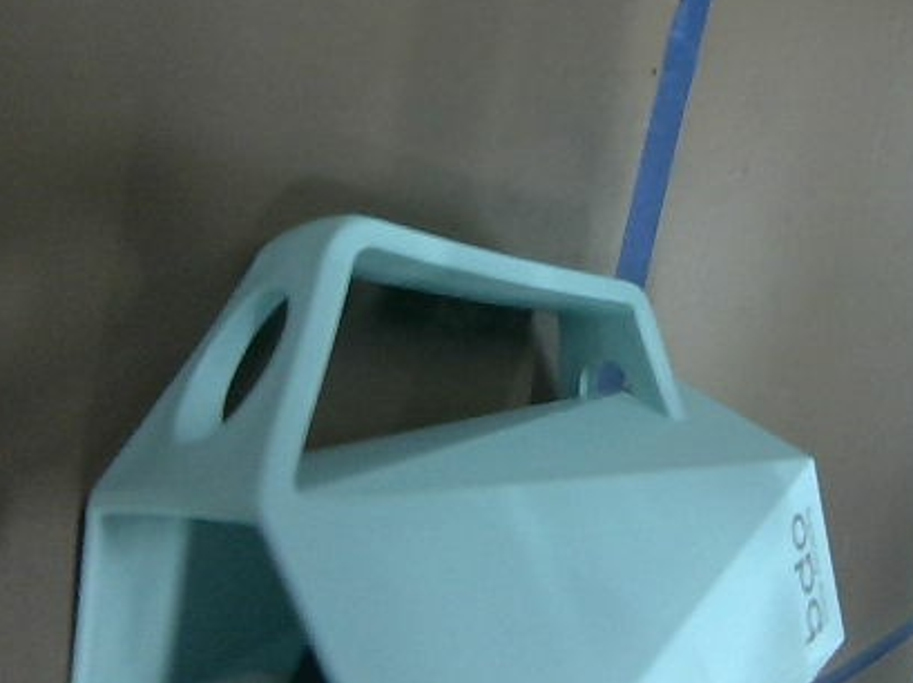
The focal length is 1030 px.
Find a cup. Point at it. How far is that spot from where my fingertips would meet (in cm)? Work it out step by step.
Where the fingertips would meet: pixel (671, 578), depth: about 16.0 cm
Cup: pixel (543, 563), depth: about 13.3 cm
Forward = object depth - fingertip depth = 13.3 - 16.0 = -2.7 cm
Right of the fingertips: about -1.8 cm
Down from the fingertips: about -1.2 cm
Total distance = sqrt(forward^2 + right^2 + down^2) = sqrt((-2.7)^2 + (-1.8)^2 + (-1.2)^2) = 3.5 cm
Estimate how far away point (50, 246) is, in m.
0.129
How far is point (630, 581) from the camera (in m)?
0.140
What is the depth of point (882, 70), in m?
0.265
